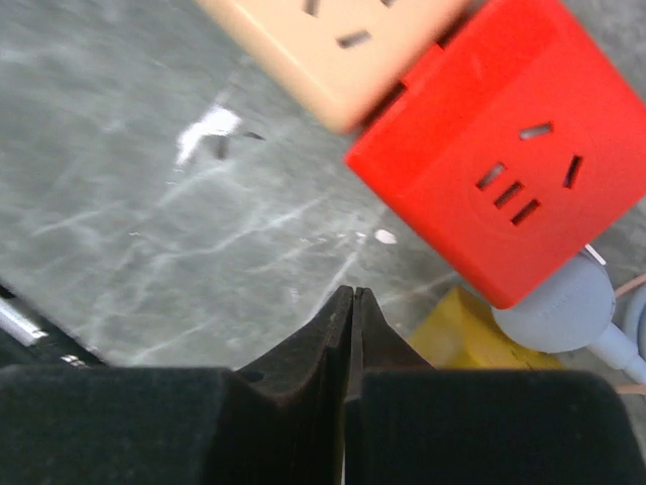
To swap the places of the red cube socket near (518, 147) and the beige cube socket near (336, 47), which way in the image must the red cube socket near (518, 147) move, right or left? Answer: Left
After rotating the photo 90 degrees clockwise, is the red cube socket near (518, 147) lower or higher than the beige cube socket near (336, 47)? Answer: Lower
